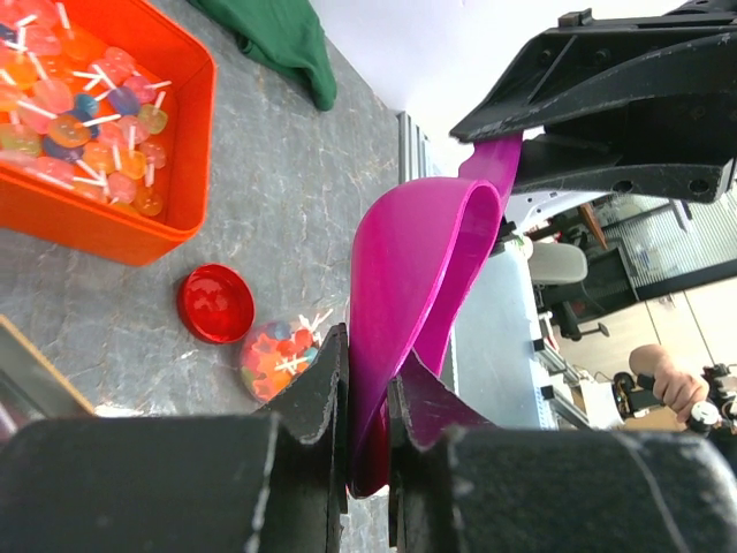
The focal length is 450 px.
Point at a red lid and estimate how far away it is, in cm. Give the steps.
Pixel: (213, 298)
Opposite edges: (188, 277), (245, 334)
Size in pixels = sqrt((245 - 188)^2 + (334 - 277)^2) = 81 px
Actual size: about 6.4 cm
Distance from the camera = focal length * actual size / size in pixels = 450 * 6.4 / 81 = 35.6 cm
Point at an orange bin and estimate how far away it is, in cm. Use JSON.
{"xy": [42, 210], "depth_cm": 25.1}
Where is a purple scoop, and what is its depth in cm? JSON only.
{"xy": [423, 242], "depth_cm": 12.0}
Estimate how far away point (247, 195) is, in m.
0.439
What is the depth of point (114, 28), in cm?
34.5
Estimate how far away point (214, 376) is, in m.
0.345
